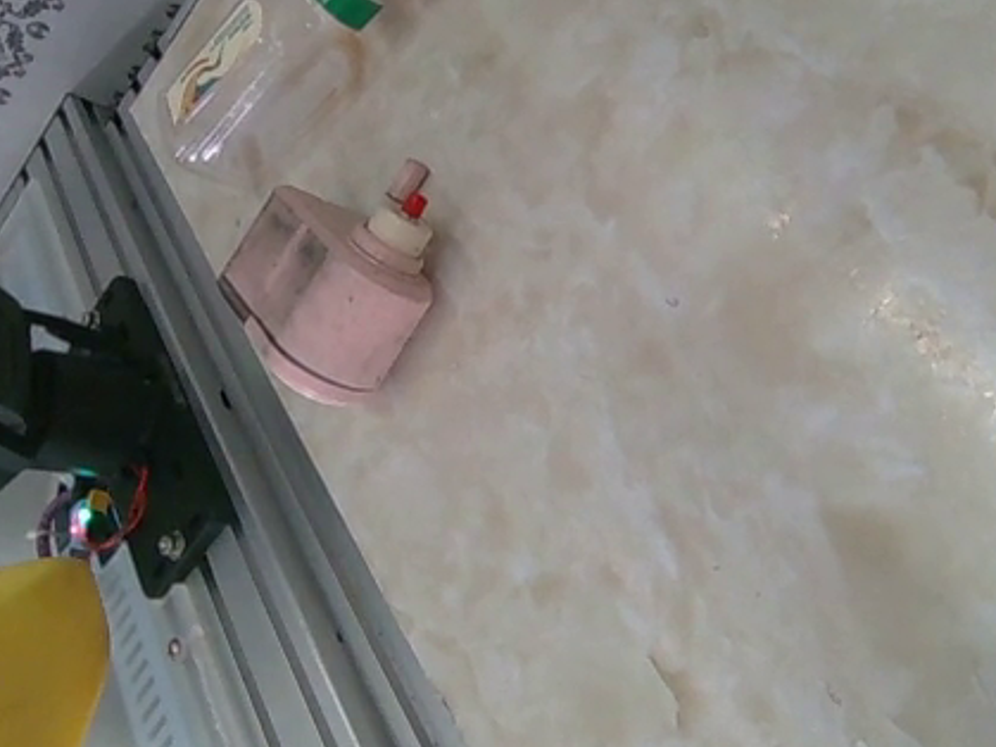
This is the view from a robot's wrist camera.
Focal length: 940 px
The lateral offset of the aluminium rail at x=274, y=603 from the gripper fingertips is 13.1 cm to the left.
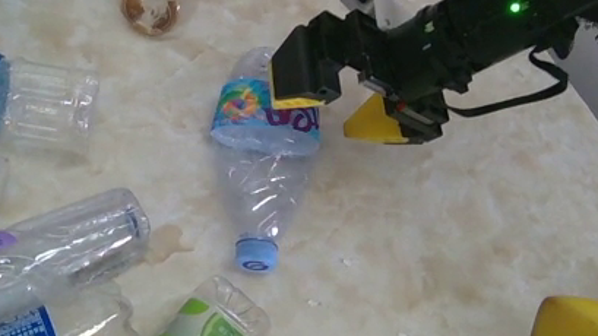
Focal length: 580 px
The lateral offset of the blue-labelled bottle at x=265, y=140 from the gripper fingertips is 1.7 cm to the right.
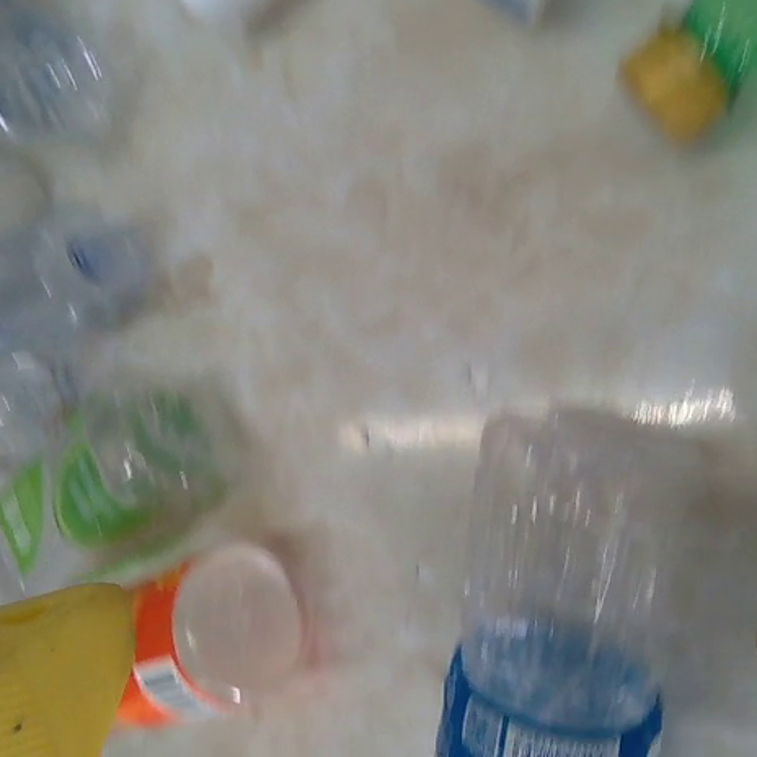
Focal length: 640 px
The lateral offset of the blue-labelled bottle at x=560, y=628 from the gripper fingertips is 3.8 cm to the right.
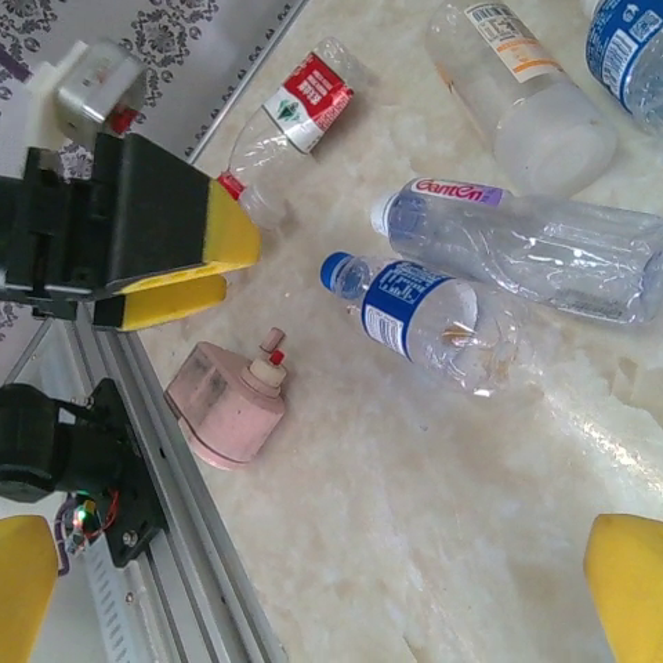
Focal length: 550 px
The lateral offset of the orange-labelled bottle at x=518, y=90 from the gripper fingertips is 11.4 cm to the right.
